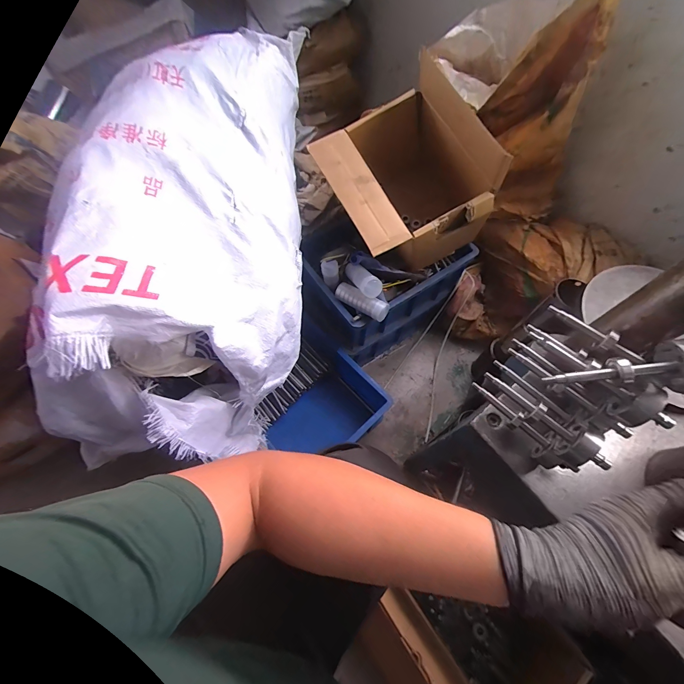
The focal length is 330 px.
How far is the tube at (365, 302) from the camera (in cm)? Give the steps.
Endpoints: (335, 289), (386, 314)
Real size ≈ 12.7 cm
Size in the image = √((386 − 335)² + (314 − 289)²) = 57 px
Distance from the camera = focal length × real size / size in the image = 330 × 12.7 / 57 = 73.5 cm
